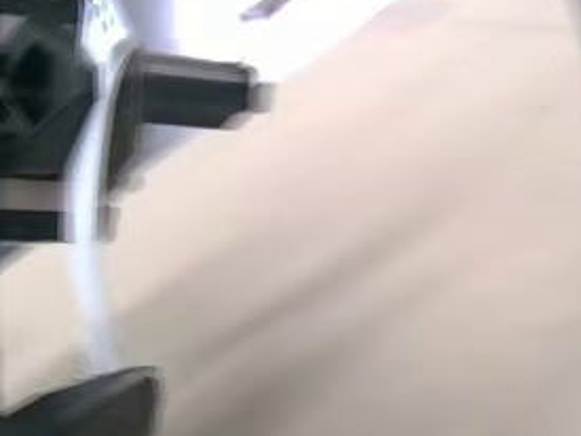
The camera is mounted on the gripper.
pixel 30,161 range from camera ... 202 millimetres
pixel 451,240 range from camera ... 365 millimetres
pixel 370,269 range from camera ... 378 millimetres
